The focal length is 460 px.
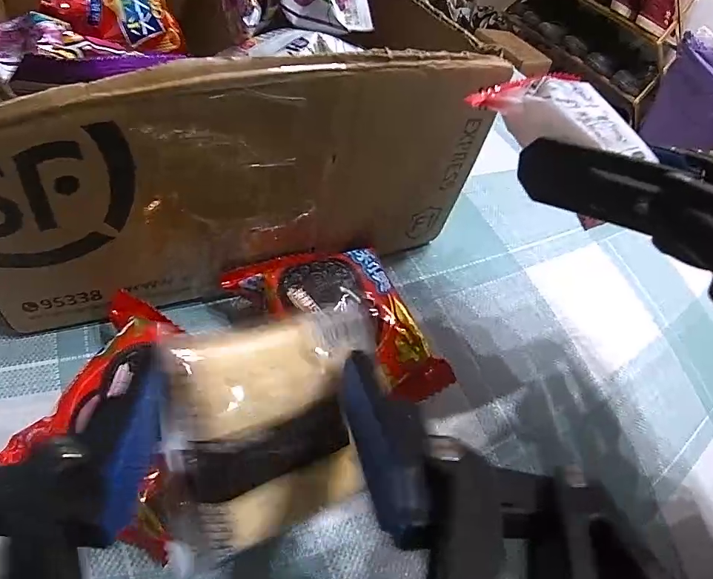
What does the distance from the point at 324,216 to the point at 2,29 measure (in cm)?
18.3

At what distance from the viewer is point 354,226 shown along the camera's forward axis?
0.235 m

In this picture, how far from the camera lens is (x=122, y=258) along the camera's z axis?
17.7 cm

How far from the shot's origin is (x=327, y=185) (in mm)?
199

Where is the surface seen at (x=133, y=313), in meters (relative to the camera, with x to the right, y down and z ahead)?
(-0.101, 0.012, 0.190)

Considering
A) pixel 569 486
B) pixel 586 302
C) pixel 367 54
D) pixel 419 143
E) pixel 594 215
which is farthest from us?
pixel 586 302

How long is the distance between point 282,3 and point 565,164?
0.172m

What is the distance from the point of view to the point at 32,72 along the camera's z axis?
131 millimetres

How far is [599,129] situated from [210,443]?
138 millimetres

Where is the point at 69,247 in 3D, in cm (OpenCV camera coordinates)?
(-11.4, -1.5, 15.7)

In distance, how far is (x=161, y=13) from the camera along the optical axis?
0.684 feet

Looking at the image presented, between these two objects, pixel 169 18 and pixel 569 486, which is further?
pixel 169 18

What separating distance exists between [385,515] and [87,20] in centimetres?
24.7

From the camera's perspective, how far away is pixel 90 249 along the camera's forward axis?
0.163 m

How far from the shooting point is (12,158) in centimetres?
11.3

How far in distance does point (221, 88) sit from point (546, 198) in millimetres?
109

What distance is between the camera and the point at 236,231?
0.196m

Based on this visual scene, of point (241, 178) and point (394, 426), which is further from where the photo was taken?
point (241, 178)

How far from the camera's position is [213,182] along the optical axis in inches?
6.56

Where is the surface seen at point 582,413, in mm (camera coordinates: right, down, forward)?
(139, 76, 245)

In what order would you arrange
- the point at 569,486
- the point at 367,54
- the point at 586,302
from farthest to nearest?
the point at 586,302, the point at 367,54, the point at 569,486

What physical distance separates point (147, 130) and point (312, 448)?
0.378 feet
